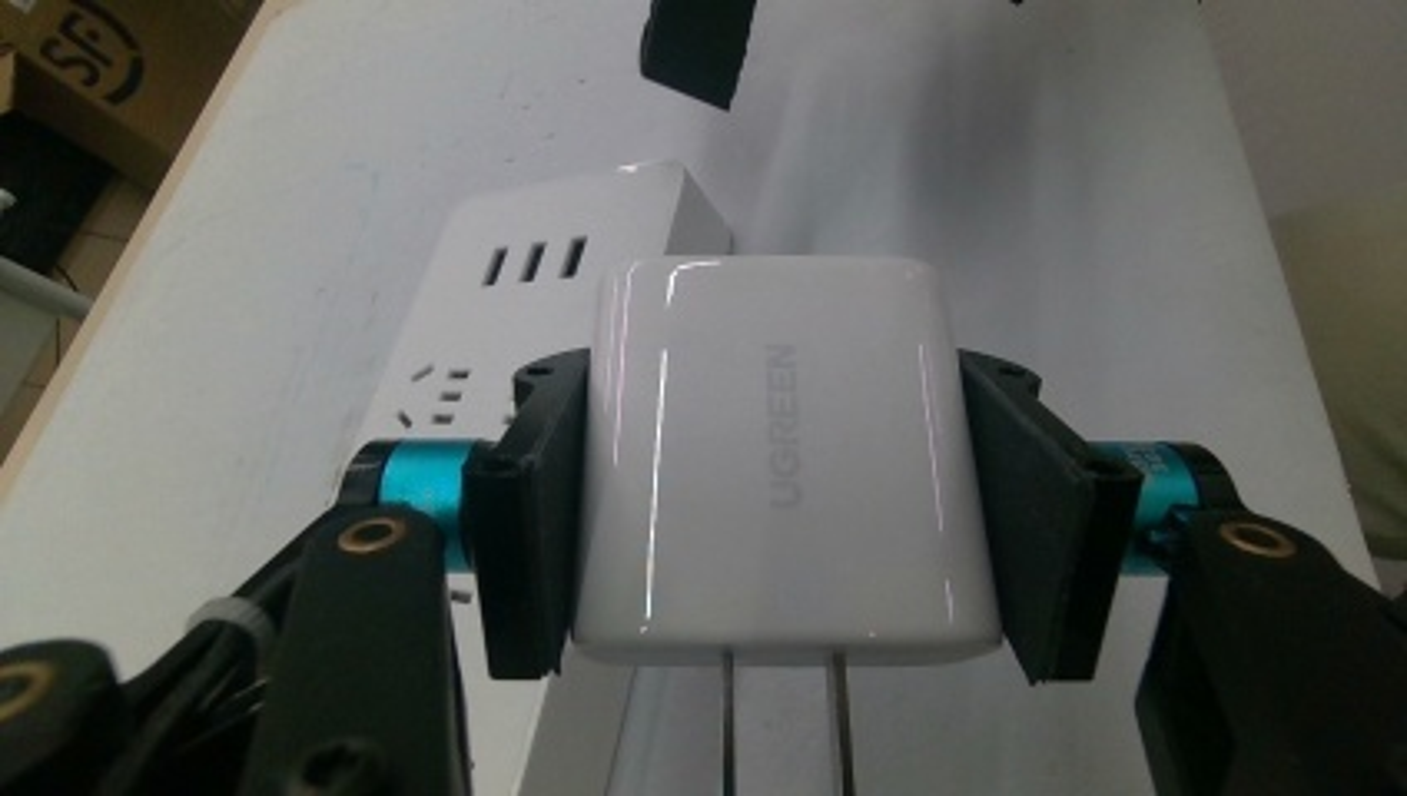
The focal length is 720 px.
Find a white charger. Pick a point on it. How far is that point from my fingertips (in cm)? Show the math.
Where the fingertips would meet: at (765, 445), depth ~ 11.4 cm
White charger: at (784, 542), depth ~ 7.0 cm
Ahead = object depth - fingertip depth = 7.0 - 11.4 = -4.4 cm
Right of the fingertips ~ -0.2 cm
Down from the fingertips ~ 0.7 cm
Distance = sqrt(ahead**2 + right**2 + down**2) = sqrt((-4.4)**2 + (-0.2)**2 + 0.7**2) = 4.5 cm
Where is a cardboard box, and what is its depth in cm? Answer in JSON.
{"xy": [124, 58], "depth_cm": 195.9}
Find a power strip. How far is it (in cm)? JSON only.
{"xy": [535, 240], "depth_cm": 20.0}
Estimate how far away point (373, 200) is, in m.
0.315
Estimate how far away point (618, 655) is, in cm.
6.9
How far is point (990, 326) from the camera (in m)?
0.162
